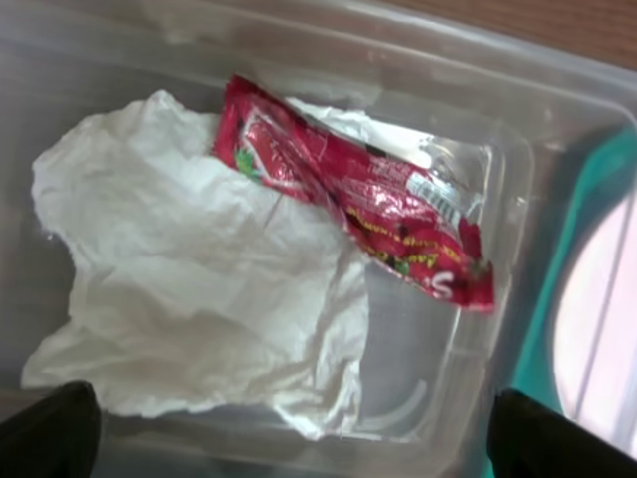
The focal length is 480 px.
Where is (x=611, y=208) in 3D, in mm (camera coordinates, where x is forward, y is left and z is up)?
(235, -142, 15)

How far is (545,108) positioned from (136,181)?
0.187 m

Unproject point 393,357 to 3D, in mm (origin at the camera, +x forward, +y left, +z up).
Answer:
(249, -39, -62)

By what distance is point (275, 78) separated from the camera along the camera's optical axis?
0.215 metres

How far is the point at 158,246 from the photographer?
188mm

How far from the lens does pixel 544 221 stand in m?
0.247

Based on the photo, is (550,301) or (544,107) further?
(550,301)

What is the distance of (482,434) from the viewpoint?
0.256 meters

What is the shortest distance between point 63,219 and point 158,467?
0.450 feet

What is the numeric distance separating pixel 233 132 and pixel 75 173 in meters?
0.062

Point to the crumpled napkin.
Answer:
(193, 282)

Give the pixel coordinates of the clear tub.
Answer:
(589,165)

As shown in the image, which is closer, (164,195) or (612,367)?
(164,195)

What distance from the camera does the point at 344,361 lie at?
0.668ft

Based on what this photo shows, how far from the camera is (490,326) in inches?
9.85

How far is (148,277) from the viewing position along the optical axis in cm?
19.4

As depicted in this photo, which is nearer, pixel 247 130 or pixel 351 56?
pixel 247 130

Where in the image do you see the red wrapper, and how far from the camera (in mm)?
(361,195), 207 mm

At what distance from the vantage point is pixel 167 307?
0.670 feet

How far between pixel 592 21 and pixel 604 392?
195mm
